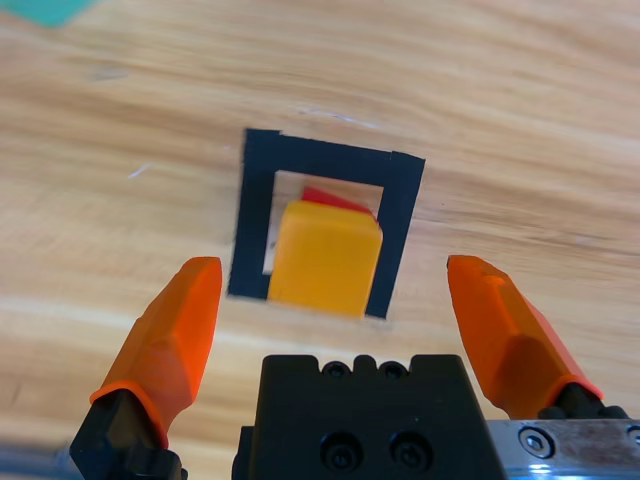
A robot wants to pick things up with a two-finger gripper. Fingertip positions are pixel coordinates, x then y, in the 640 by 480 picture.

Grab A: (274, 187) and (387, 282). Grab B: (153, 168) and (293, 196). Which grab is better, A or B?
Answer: A

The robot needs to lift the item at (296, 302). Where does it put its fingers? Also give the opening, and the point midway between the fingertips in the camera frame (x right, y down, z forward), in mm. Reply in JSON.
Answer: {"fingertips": [[256, 234], [389, 255]], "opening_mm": 64, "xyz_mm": [2, -2, 185]}

